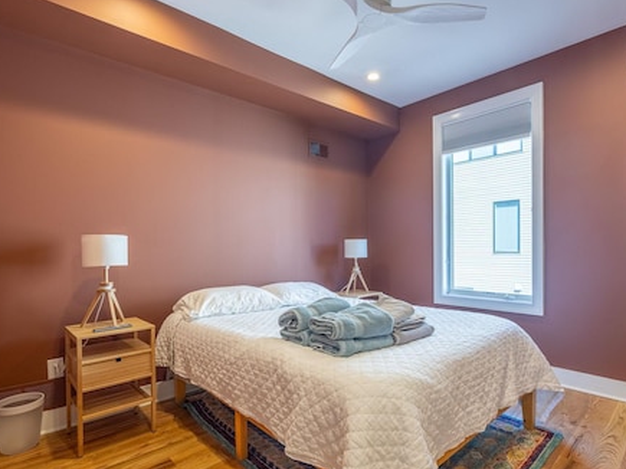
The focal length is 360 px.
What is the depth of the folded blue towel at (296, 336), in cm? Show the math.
Opposite edges: (280, 335), (310, 336)
Physical span ≈ 14.8 cm
Apparent span = √((310 − 280)² + (336 − 335)²) = 30 px
Distance = focal length × physical span / apparent span = 360 × 14.8 / 30 = 177.6 cm
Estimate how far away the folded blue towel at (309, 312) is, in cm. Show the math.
Opposite edges: (278, 324), (349, 303)
Physical span ≈ 39.0 cm
Apparent span = √((349 − 278)² + (324 − 303)²) = 74 px
Distance = focal length × physical span / apparent span = 360 × 39.0 / 74 = 189.7 cm
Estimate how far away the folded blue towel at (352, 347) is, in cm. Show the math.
Opposite edges: (308, 343), (395, 343)
Physical span ≈ 39.8 cm
Apparent span = 395 − 308 = 87 px
Distance = focal length × physical span / apparent span = 360 × 39.8 / 87 = 164.7 cm
